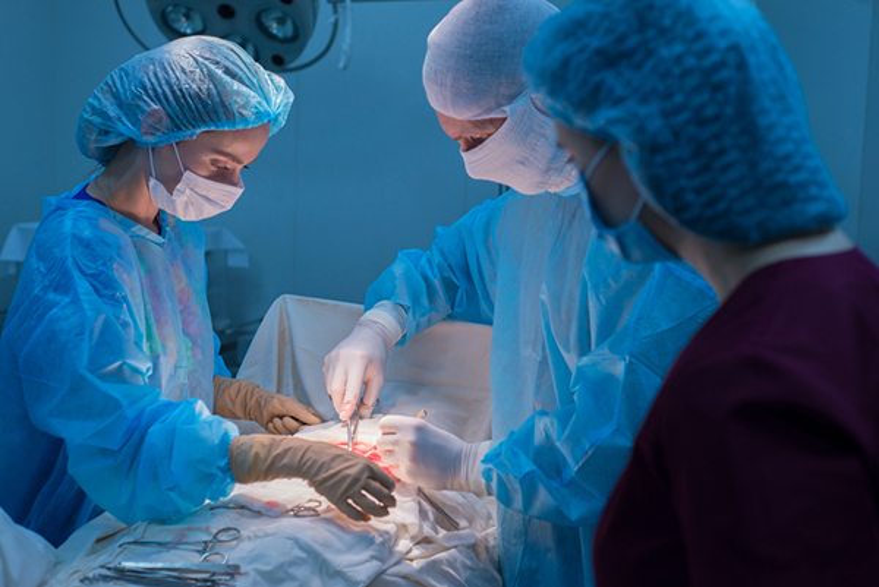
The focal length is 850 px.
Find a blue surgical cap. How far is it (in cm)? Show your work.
Location: (180, 97)
Opposite edges: (79, 117), (280, 78)
Size in pixels = √((280 − 79)² + (117 − 78)²) = 205 px
Real size ≈ 28.5 cm
Depth = focal length × real size / size in pixels = 850 × 28.5 / 205 = 118.2 cm
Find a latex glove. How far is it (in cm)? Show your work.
Location: (315, 470)
Opposite edges: (230, 445), (396, 501)
Size in pixels = √((396 − 230)² + (501 − 445)²) = 175 px
Real size ≈ 22.2 cm
Depth = focal length × real size / size in pixels = 850 × 22.2 / 175 = 107.8 cm
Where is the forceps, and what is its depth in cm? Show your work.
Location: (195, 543)
Opposite edges: (119, 546), (240, 536)
Size in pixels = √((240 − 119)² + (546 − 536)²) = 121 px
Real size ≈ 14.7 cm
Depth = focal length × real size / size in pixels = 850 × 14.7 / 121 = 103.3 cm
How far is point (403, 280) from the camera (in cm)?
148.7
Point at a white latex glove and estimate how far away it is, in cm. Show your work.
Location: (362, 360)
Opposite edges: (339, 416), (390, 302)
Size in pixels = √((390 − 339)² + (416 − 302)²) = 125 px
Real size ≈ 20.4 cm
Depth = focal length × real size / size in pixels = 850 × 20.4 / 125 = 138.7 cm
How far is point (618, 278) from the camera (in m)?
0.981
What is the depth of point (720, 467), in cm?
65.2
